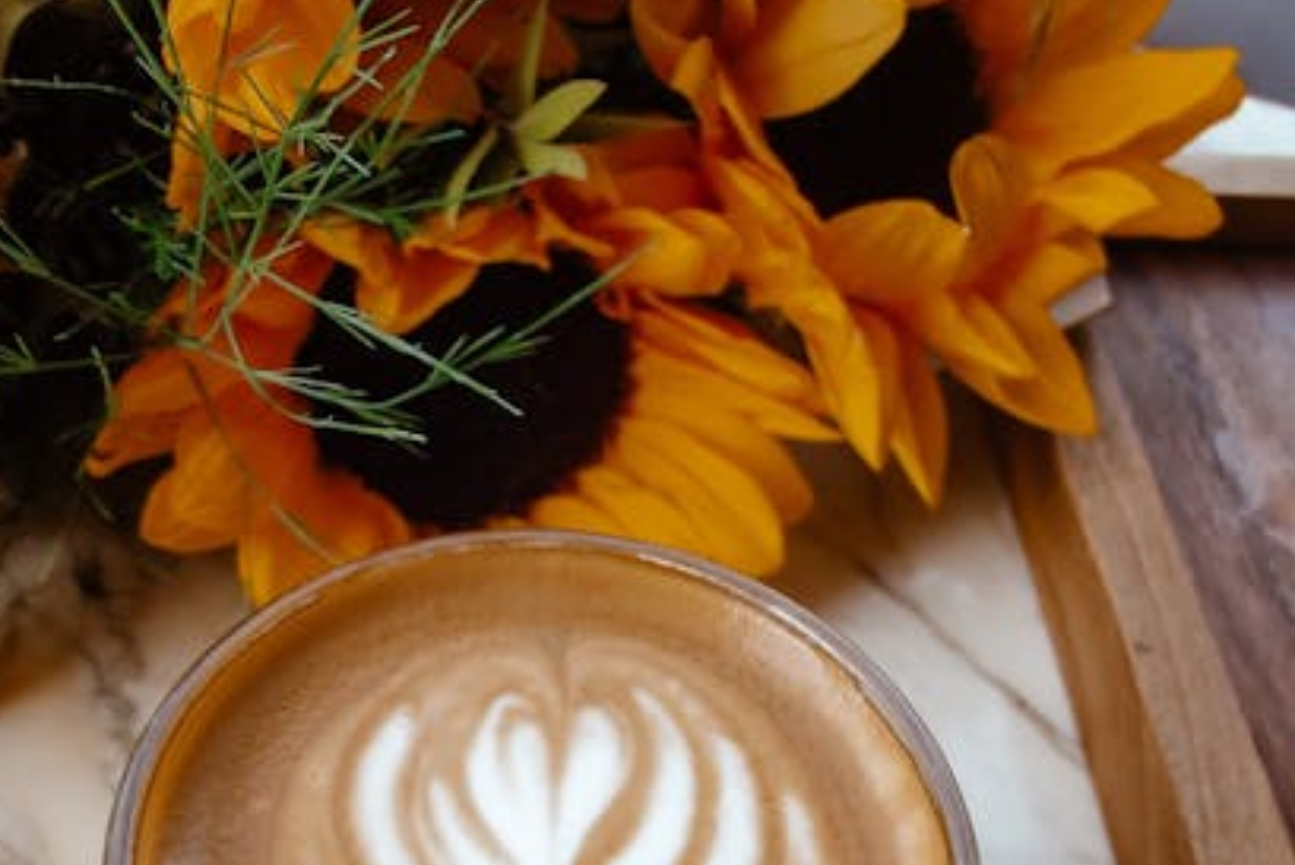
### camera to the dark sunflower center seen at x=473, y=422 distance pls
Use cm.
approximately 39 centimetres

### What's the depth of the sunflower seen at x=951, y=115 in this frame? Use cm.
approximately 40 centimetres

